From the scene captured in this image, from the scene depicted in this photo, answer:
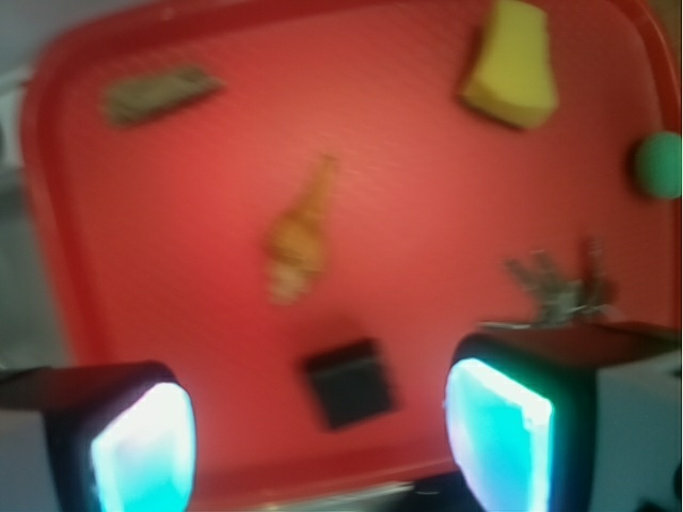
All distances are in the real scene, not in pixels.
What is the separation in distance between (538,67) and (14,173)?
1.012 feet

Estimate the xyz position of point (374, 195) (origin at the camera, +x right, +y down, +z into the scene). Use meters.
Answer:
(0.029, -0.039, 0.209)

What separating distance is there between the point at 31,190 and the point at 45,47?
8.3 centimetres

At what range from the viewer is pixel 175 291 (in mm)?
210

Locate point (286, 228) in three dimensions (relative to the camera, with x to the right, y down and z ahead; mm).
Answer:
(-22, -19, 203)

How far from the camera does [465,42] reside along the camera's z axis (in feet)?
0.654

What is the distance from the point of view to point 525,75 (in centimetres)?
18.1

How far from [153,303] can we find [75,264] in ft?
0.171

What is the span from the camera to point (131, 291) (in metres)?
0.209

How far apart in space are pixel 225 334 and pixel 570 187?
0.236 metres

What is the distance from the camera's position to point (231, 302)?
8.38 inches

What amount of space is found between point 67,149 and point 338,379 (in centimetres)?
20.7

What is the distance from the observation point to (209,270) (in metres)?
0.210

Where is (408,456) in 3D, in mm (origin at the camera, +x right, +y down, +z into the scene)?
(55, 127, 225)

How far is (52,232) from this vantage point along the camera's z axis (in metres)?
0.197

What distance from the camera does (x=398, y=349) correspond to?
0.730ft

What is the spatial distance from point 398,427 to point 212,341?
133 millimetres

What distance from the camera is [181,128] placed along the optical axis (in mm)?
198
